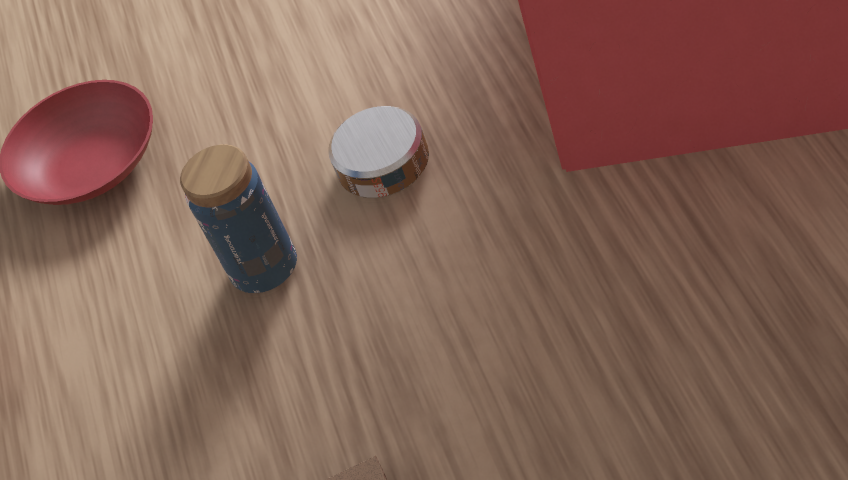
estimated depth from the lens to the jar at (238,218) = 120cm
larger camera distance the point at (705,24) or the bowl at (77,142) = the bowl at (77,142)
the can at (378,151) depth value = 130cm
